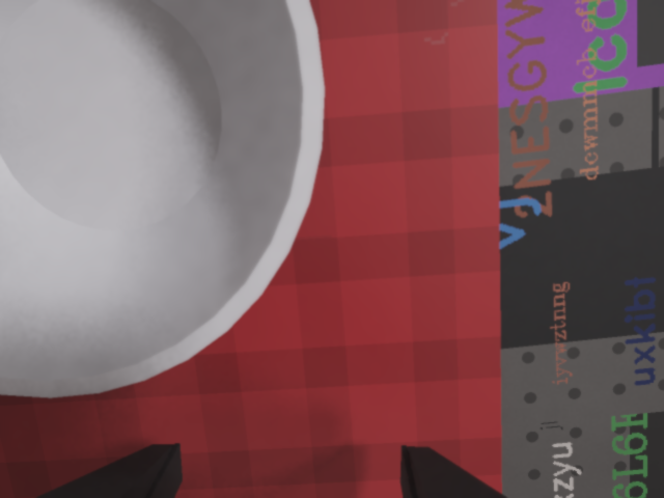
For this frame, decide whether the end effector is aligned with pixel column 249, row 326 to within 1cm. Return JSON.
=> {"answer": false}
In which direction and by how much should the end effector translate sideways to align with the bowl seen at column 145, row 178 in centimeters? A rough figure will do. Return JSON. Count left as positive.
=> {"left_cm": 3}
Ignoring left-right and up-down, how far ahead of the fingers along the gripper's pointing direction is pixel column 146, row 399 in centimeters? A rough figure will do. Return JSON.
=> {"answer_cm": 2}
Homework: given the wrist camera view, must the robot's hand move up or down to point directly at the bowl? Return JSON.
=> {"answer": "up"}
What's the left-right separation from the fingertips to pixel column 146, row 399 in centimeters? A rough figure will do. Return JSON. Count left as positive.
=> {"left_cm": 4}
